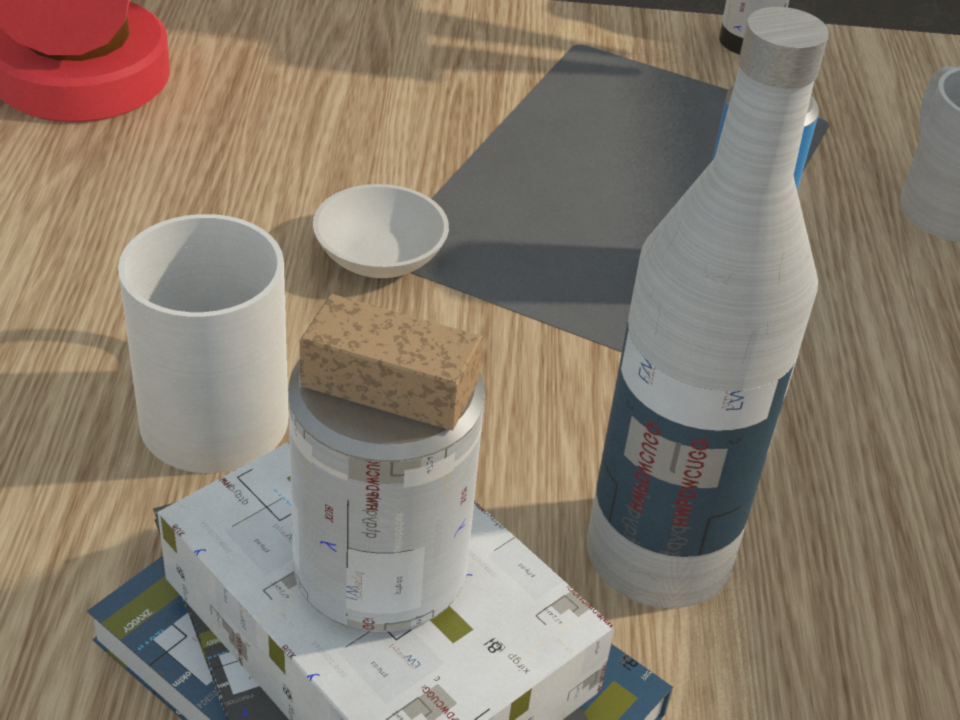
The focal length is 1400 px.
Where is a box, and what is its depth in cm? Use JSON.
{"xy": [348, 673], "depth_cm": 55.9}
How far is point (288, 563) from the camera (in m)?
0.60
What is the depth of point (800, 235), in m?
0.57
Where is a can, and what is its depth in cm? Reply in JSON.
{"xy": [379, 508], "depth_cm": 51.8}
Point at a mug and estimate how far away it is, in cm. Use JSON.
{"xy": [207, 358], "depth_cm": 68.3}
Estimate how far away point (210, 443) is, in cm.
72.3
